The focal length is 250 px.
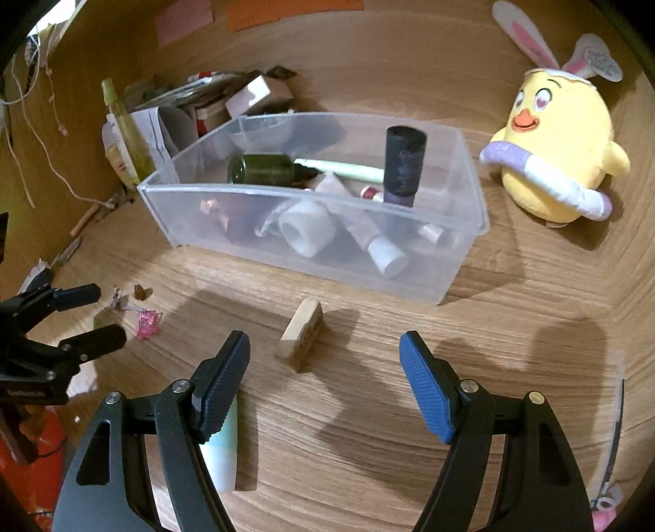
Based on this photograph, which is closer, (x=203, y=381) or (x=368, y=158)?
(x=203, y=381)

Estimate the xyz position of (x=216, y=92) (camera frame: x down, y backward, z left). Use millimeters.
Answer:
(-250, -263, 147)

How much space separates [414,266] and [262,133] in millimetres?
244

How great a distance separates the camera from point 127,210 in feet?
1.028

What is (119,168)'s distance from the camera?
0.299 metres

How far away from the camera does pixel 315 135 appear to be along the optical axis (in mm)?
250

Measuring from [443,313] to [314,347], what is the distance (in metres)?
0.088

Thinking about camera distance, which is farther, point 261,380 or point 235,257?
point 235,257

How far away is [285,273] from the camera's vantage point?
7.56 inches

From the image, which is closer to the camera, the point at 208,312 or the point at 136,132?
the point at 208,312

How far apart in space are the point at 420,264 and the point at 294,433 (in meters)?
0.117

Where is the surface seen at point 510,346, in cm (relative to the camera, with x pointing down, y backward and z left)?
(5.0, -13.0, -12.6)

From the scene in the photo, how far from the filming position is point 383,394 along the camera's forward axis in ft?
0.416

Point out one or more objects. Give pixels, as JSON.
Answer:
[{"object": "clear plastic rectangular bin", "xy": [312, 261]}]

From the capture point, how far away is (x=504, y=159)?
0.172m

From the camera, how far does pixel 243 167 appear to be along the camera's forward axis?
0.646 feet

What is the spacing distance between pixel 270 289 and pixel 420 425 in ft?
0.447

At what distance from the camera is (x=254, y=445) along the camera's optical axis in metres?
0.113
